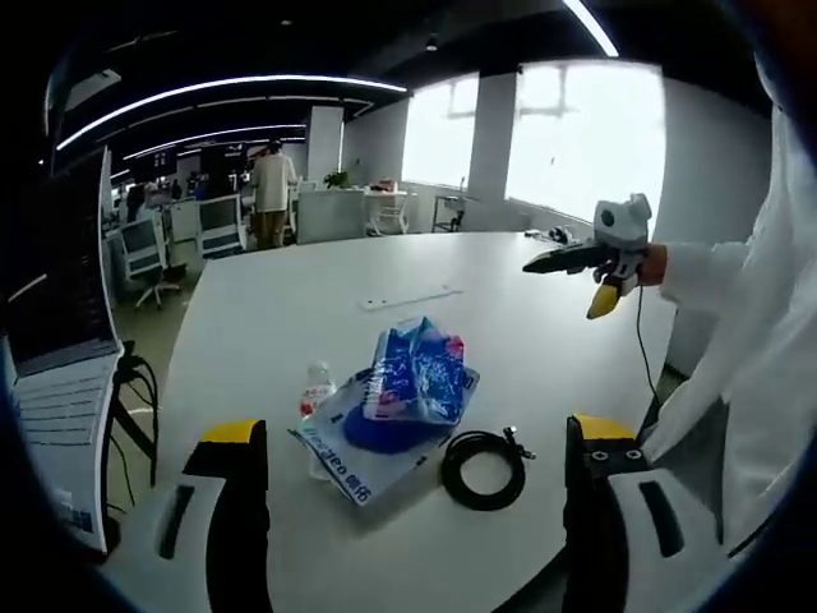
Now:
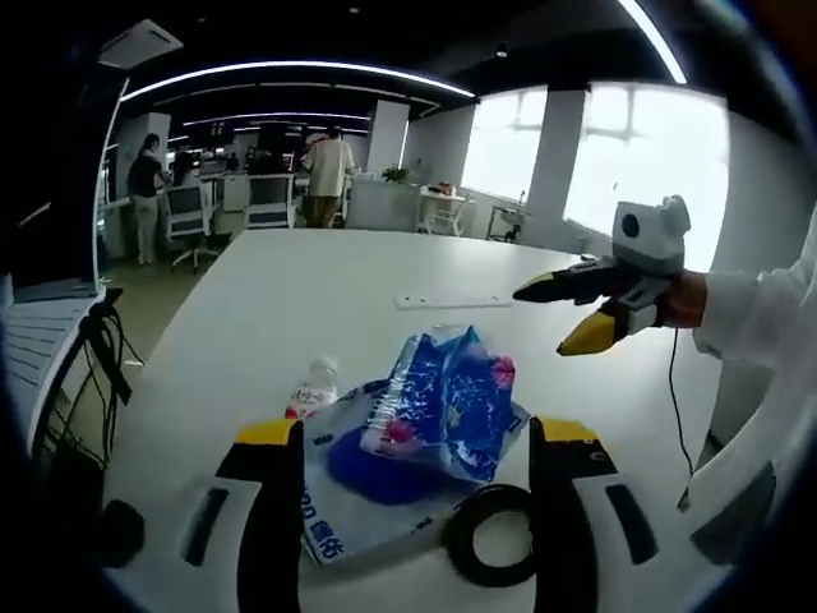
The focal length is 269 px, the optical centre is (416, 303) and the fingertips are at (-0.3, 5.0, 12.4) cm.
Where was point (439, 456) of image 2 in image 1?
[419, 411]
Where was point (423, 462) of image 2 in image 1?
[409, 419]
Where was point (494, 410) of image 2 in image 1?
[452, 374]
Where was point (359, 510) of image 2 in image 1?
[374, 461]
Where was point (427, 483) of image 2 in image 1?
[415, 432]
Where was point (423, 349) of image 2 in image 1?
[392, 340]
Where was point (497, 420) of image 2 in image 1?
[455, 381]
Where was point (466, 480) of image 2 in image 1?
[442, 424]
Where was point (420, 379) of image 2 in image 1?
[395, 362]
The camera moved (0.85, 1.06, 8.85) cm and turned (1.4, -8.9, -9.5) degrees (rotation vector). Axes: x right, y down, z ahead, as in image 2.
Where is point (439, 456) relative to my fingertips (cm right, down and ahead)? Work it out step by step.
In image 1: (419, 411)
Lens distortion: too large to triangulate
Depth by eye ≈ 16.1 cm
Right of the camera ≈ 1.6 cm
Down from the camera ≈ 10.4 cm
Offset = (right, down, depth) - fingertips = (1.6, 10.4, 16.1) - (-0.3, 5.0, 12.4) = (1.9, 5.4, 3.7) cm
Between the fingers? no
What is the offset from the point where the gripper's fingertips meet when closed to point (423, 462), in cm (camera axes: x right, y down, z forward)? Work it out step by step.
In image 1: (409, 419)
Lens distortion: too large to triangulate
Depth by eye ≈ 16.6 cm
Right of the camera ≈ 0.5 cm
Down from the camera ≈ 11.2 cm
Offset = (right, down, depth) - fingertips = (0.5, 11.2, 16.6) - (-0.3, 5.0, 12.4) = (0.8, 6.2, 4.2) cm
Between the fingers? no
